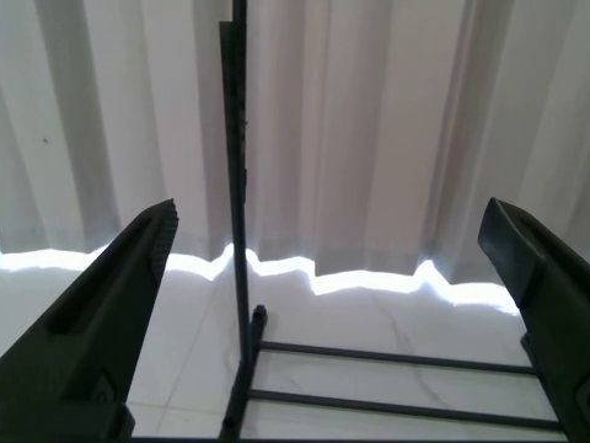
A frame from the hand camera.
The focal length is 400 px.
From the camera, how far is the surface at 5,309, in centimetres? 105.9 centimetres
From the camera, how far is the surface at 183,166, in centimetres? 111.6 centimetres
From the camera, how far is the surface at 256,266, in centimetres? 124.7 centimetres
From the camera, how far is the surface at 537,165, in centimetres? 103.7 centimetres
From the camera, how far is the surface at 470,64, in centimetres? 97.0 centimetres
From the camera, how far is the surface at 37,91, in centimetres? 104.4 centimetres
